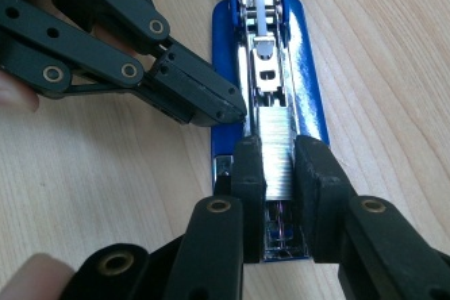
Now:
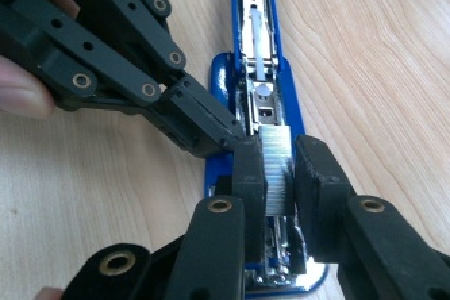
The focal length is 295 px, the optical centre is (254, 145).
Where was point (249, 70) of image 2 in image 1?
[249, 23]
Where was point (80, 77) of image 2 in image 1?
[51, 70]
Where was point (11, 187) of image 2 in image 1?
[36, 162]
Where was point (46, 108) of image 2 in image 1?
[28, 105]
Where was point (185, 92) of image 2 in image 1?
[171, 66]
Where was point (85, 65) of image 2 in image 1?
[54, 55]
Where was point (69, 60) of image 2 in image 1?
[35, 52]
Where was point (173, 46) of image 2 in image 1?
[153, 13]
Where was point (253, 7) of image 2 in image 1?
out of view
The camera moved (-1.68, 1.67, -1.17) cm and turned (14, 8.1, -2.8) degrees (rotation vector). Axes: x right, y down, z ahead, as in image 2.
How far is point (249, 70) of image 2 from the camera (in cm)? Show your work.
In image 1: (249, 23)
Lens distortion: small
Corrected for the turn = (249, 23) rotated by (-14, -8.1, 2.8) degrees = (212, 99)
Parallax in x = 212 − 249 = -37 px
Pixels from centre = 212 − 254 = -42 px
Depth = (focal length × move right − pixels from centre × move ahead) ÷ parallax = (295 × (-1.68) − (-42) × (-1.17)) ÷ (-37) = (-495.6 − 49.14) ÷ (-37) = -544.74 ÷ (-37) = 14.7 cm
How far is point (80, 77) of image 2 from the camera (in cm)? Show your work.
In image 1: (51, 70)
Lens distortion: small
Corrected for the turn = (51, 70) rotated by (-14, -8.1, 2.8) degrees = (-5, 128)
Parallax in x = -5 − 80 = -85 px
Pixels from centre = -5 − 254 = -259 px
Depth = (focal length × move right − pixels from centre × move ahead) ÷ parallax = (295 × (-1.68) − (-259) × (-1.17)) ÷ (-85) = (-495.6 − 303.03) ÷ (-85) = -798.63 ÷ (-85) = 9.4 cm
